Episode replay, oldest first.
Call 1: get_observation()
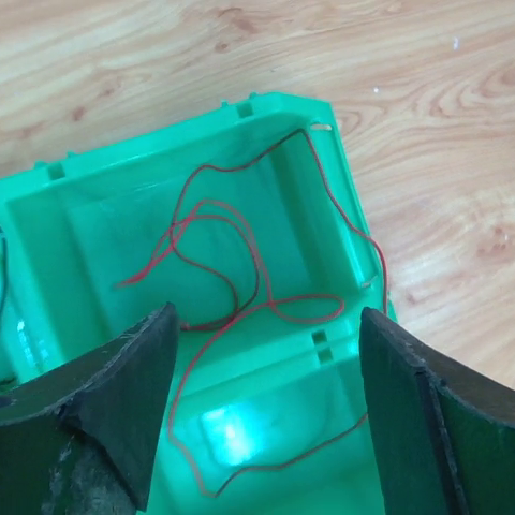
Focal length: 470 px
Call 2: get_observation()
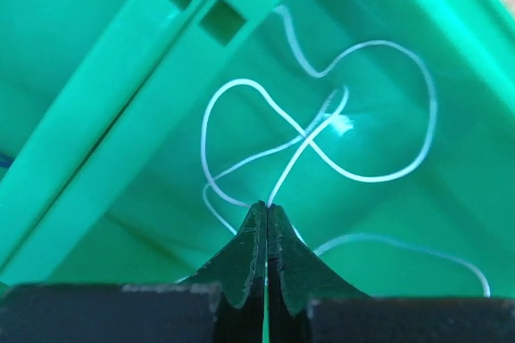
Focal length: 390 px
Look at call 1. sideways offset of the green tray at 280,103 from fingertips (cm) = 0.5 to the right
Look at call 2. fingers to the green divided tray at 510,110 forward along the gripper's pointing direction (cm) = 0.8
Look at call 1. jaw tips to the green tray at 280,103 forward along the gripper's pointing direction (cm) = 11.5
